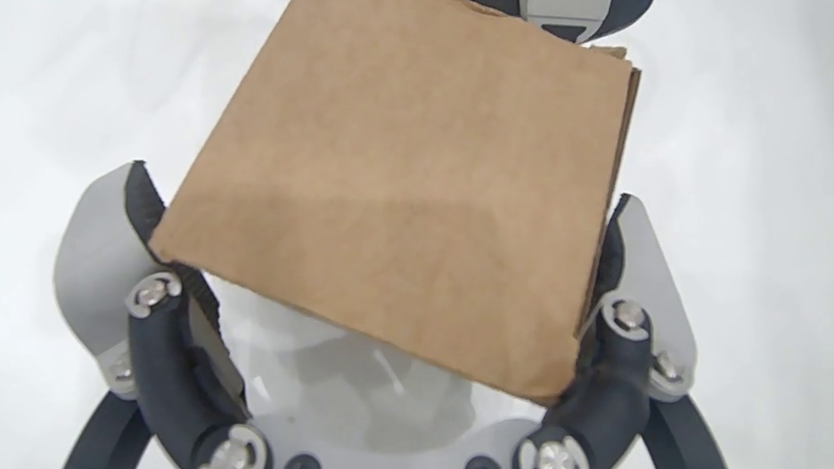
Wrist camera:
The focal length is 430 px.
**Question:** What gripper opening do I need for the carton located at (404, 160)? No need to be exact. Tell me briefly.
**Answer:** 8 cm wide.

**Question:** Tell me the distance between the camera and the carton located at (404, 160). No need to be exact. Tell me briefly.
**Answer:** Depth: 9 cm.

